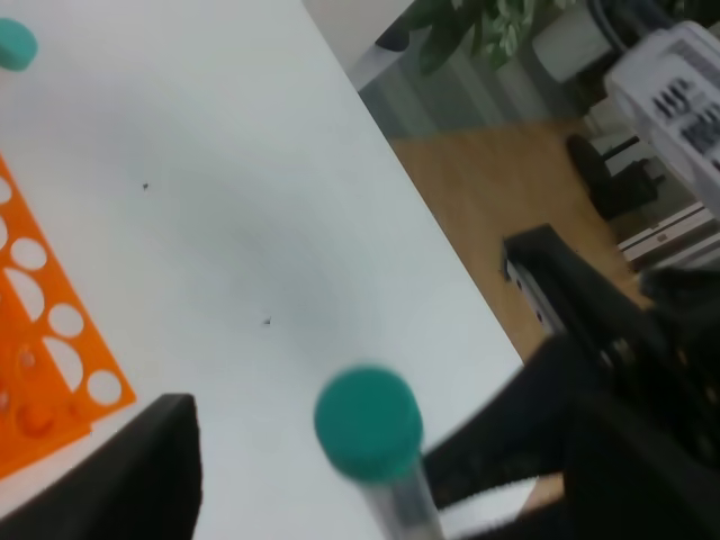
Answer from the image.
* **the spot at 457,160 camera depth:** 2.18 meters
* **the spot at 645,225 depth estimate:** 2.81 meters
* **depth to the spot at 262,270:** 0.46 meters
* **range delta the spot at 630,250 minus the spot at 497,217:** 0.65 meters
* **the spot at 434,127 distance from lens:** 2.18 meters
